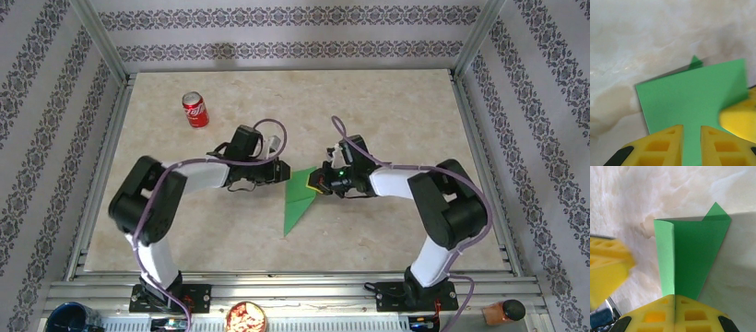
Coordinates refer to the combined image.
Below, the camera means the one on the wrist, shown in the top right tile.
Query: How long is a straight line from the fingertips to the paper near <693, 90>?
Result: 38 mm
